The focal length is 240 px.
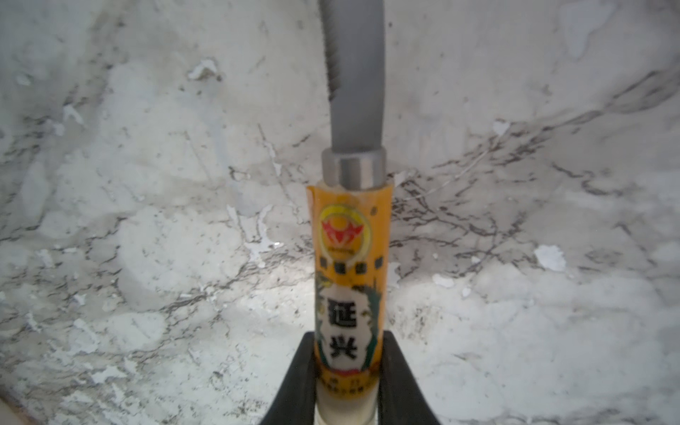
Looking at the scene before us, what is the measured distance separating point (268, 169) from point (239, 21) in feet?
0.156

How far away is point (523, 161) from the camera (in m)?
0.089

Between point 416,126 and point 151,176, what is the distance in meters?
0.113

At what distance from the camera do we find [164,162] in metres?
0.101

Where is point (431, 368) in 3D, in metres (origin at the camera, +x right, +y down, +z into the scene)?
(0.049, 0.079, 0.128)

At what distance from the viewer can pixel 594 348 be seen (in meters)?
0.115

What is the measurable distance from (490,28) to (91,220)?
18.1 cm

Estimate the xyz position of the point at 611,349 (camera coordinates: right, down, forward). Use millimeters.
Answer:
(130, 63, 114)

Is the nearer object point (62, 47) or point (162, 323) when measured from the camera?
point (62, 47)

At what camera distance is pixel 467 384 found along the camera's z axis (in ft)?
0.427

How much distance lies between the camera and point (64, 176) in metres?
0.107

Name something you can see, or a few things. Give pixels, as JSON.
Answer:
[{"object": "wood-handled sickle", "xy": [349, 236]}]

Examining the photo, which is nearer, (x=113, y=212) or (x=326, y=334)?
(x=326, y=334)

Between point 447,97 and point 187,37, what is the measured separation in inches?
3.70

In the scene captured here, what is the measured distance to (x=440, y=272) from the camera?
0.108m

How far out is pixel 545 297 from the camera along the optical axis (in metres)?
0.108

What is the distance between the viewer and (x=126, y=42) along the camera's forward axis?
0.086 metres

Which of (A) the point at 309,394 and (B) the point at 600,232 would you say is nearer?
(A) the point at 309,394
